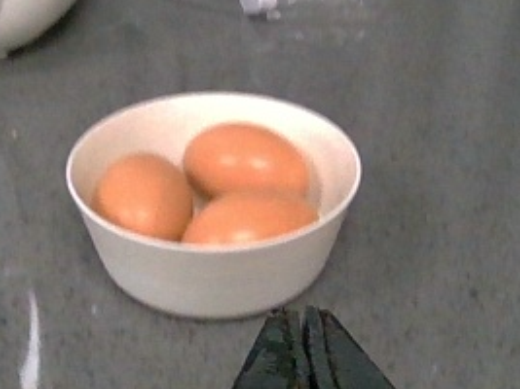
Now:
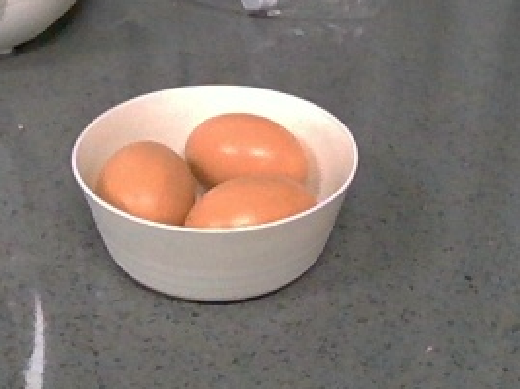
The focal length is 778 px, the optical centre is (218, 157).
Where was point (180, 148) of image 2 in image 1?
[177, 160]
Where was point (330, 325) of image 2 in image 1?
hidden
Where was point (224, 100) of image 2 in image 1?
[223, 108]
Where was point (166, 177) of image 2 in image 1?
[163, 191]
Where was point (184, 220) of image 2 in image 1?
[182, 236]
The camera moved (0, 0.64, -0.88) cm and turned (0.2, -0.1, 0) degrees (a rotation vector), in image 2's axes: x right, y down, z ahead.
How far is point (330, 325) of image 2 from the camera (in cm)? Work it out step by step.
Match in image 1: hidden, so can't triangulate
Depth ~ 30.0 cm
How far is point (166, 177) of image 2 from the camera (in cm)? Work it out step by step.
Match in image 1: (163, 191)
Lens distortion: small
Corrected for the turn = (163, 191) rotated by (-0.2, 0.1, 0) degrees = (164, 194)
Shift in y = 194 - 177 = 17 px
Pixels from centre = 194 - 157 = 37 px
Depth = (focal length * move down - pixels from centre * move ahead) / shift = (778 * 0.64 - 37 * (-0.88)) / 17 = (497.92 - (-32.56)) / 17 = 530.48 / 17 = 31.2 cm
